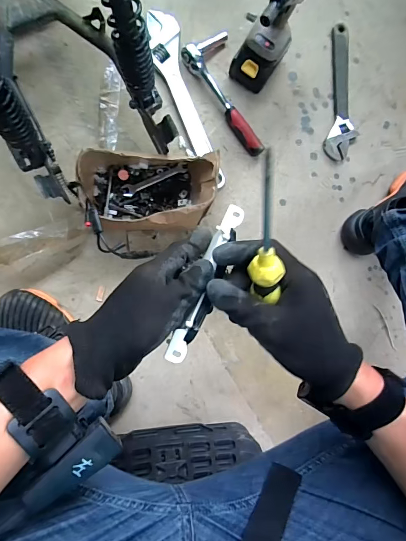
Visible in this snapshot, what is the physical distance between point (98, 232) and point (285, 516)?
16.07 inches

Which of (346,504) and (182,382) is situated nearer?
(346,504)

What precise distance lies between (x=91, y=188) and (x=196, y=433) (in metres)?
0.473

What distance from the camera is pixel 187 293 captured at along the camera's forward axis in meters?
0.287

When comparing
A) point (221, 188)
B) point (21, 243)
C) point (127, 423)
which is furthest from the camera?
point (221, 188)

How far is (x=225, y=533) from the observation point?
0.327 m

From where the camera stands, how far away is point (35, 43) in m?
0.644

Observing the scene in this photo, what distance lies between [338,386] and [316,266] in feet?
1.484

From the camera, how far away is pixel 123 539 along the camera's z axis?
305mm

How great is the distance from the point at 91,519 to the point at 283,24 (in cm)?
75.7

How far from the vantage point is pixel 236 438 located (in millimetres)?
588

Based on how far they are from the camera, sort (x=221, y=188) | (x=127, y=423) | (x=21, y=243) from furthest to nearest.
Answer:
(x=221, y=188), (x=127, y=423), (x=21, y=243)

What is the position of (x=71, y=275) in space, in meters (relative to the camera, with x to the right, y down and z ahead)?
(-0.240, 0.009, 0.640)

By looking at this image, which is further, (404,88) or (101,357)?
(404,88)

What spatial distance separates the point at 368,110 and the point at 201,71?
364 mm

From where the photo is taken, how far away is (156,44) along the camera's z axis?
0.662 m

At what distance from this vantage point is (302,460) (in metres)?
0.382

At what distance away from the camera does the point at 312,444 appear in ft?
1.295

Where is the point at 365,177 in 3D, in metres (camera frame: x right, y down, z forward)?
(0.341, -0.195, 0.734)

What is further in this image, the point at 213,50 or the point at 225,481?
the point at 213,50

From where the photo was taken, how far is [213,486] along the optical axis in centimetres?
38.1

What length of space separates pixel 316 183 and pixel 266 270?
1.678 ft

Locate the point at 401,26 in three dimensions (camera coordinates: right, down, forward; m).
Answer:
(0.435, -0.534, 0.768)
